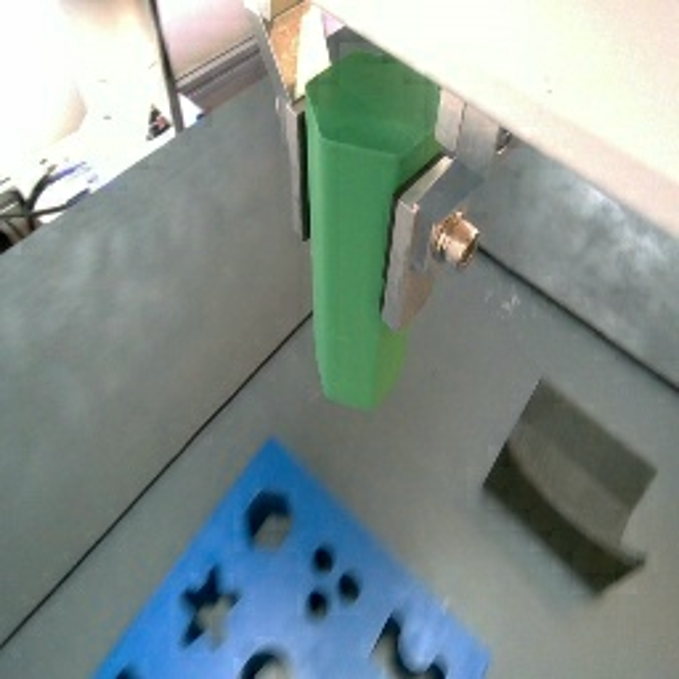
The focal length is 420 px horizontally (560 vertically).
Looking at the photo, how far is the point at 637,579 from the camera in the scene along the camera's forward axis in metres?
0.378

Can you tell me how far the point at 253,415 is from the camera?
462 mm

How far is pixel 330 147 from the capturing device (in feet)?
0.400

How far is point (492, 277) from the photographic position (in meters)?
0.557

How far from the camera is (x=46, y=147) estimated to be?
2.368 feet

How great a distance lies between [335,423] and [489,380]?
0.600ft

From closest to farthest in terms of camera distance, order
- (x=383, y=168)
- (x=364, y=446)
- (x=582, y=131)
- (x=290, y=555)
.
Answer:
(x=582, y=131) → (x=383, y=168) → (x=290, y=555) → (x=364, y=446)

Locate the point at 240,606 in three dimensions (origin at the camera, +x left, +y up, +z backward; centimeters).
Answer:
(7.2, -15.6, -32.6)

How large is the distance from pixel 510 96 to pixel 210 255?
0.414 meters

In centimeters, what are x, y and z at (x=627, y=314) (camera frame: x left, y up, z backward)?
(-35.0, 2.5, -48.6)

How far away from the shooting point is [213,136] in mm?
451

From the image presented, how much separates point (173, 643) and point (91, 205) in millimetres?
299

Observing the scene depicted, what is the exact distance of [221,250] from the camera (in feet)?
1.501

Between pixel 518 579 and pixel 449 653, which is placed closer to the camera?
pixel 449 653

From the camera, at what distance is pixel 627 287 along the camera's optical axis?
0.487m

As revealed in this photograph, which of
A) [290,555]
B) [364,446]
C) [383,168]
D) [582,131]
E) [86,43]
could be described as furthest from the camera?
[86,43]

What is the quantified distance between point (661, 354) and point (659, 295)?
0.050m

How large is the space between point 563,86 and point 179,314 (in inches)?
16.40

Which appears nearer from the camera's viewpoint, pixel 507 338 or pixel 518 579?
pixel 518 579

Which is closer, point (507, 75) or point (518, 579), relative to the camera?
point (507, 75)

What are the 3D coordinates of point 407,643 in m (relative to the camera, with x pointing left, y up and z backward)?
(-0.057, -0.171, -0.313)

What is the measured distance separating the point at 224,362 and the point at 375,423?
17.5 cm

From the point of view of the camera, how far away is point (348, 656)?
309 mm
